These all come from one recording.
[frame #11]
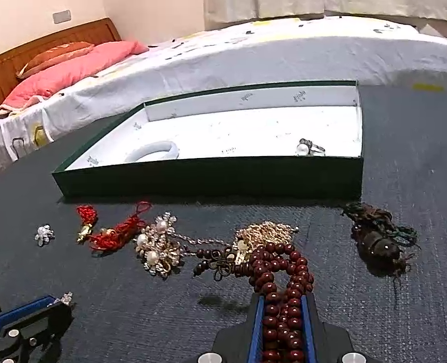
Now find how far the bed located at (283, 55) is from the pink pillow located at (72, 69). 116.5 cm
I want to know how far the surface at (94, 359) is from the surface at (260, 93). 35.8 cm
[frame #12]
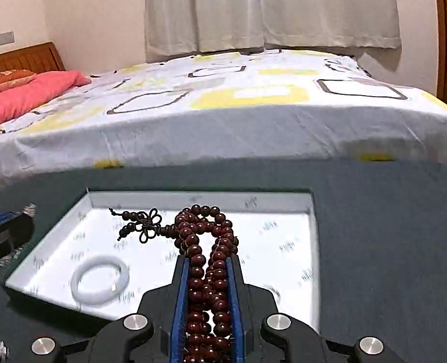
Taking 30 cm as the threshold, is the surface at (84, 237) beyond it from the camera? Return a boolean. true
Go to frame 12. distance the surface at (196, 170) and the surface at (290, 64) 80.2 cm
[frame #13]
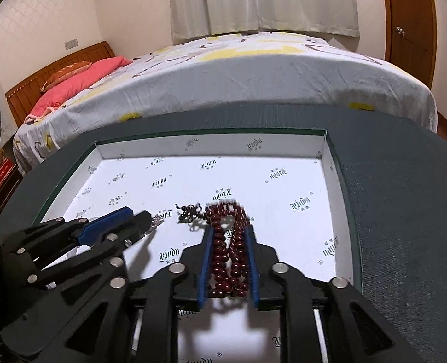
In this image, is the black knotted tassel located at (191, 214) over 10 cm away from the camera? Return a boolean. true
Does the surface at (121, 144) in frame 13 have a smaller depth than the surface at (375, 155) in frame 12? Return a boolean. true
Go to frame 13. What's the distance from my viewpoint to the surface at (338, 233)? 12.1 cm
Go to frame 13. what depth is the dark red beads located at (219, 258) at 10.7 cm
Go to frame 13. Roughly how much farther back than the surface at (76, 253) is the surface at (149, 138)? 7.8 cm
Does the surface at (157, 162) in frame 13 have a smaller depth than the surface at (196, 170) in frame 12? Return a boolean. true
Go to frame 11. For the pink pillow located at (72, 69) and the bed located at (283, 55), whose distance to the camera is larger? the pink pillow
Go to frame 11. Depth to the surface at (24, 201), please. 38.1 cm
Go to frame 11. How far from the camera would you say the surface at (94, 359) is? 14.0 cm
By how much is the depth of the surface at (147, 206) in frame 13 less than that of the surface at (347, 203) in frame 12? 19.9 cm
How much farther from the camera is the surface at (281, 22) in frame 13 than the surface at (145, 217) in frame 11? 88.9 cm
